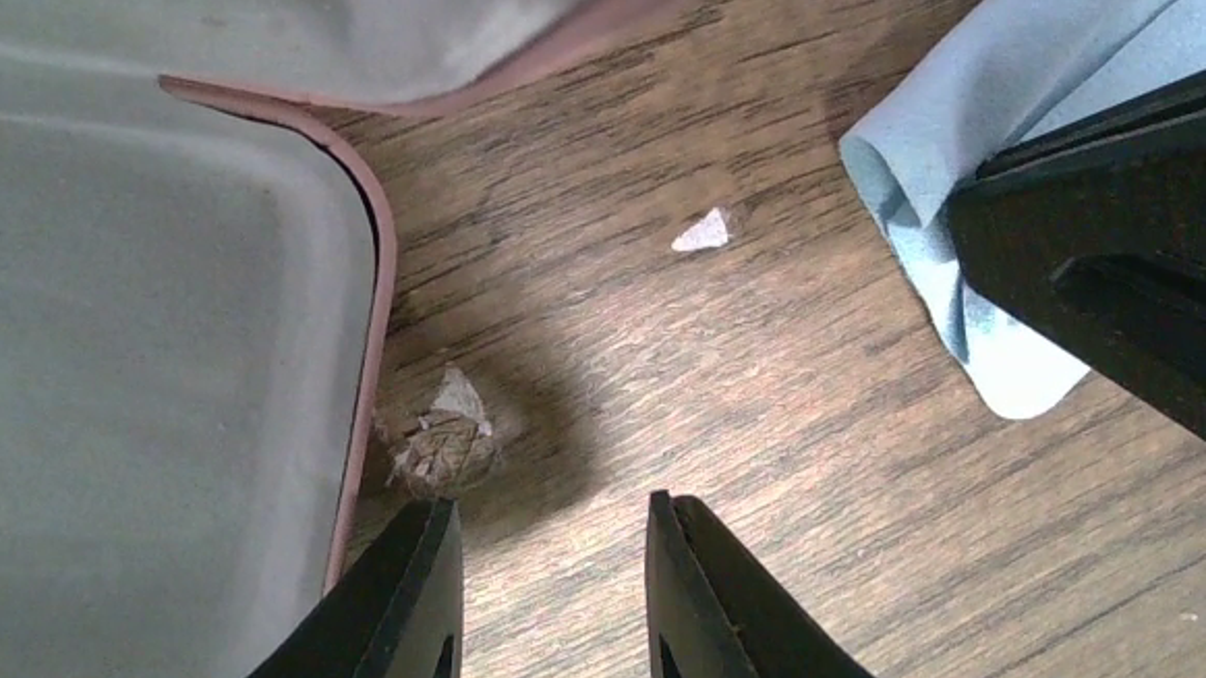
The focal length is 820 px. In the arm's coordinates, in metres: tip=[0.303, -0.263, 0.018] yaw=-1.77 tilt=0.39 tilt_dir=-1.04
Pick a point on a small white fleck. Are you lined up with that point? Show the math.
Small white fleck: at (705, 235)
Spot straight below the gripper: (532, 502)
Gap right in the image ≈ 0.024 m
Gap up in the image ≈ 0.033 m
Image right, in the arm's axes = (cos(yaw), sin(yaw)) = (cos(-1.77), sin(-1.77)) = (-0.198, -0.980)
Image up, in the arm's axes = (-sin(yaw), cos(yaw)) = (0.980, -0.198)
Move = gap right * image right + gap up * image up = 0.024 * (-0.198, -0.980) + 0.033 * (0.980, -0.198) = (0.028, -0.030) m
Goal = tip + move = (0.303, -0.263) + (0.028, -0.030) = (0.331, -0.293) m
Distance to move = sqrt(0.028^2 + (-0.030)^2) = 0.041 m
Lined up (within 0.02 m)? 0.041 >= 0.02, so no
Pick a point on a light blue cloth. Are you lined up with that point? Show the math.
Light blue cloth: at (1097, 21)
Spot straight below the gripper: (532, 502)
Gap right in the image ≈ 0.078 m
Gap up in the image ≈ 0.061 m
Image right, in the arm's axes = (cos(yaw), sin(yaw)) = (cos(-1.77), sin(-1.77)) = (-0.198, -0.980)
Image up, in the arm's axes = (-sin(yaw), cos(yaw)) = (0.980, -0.198)
Move = gap right * image right + gap up * image up = 0.078 * (-0.198, -0.980) + 0.061 * (0.980, -0.198) = (0.044, -0.089) m
Goal = tip + move = (0.303, -0.263) + (0.044, -0.089) = (0.347, -0.352) m
Distance to move = sqrt(0.044^2 + (-0.089)^2) = 0.099 m
Lined up (within 0.02 m)? 0.099 >= 0.02, so no
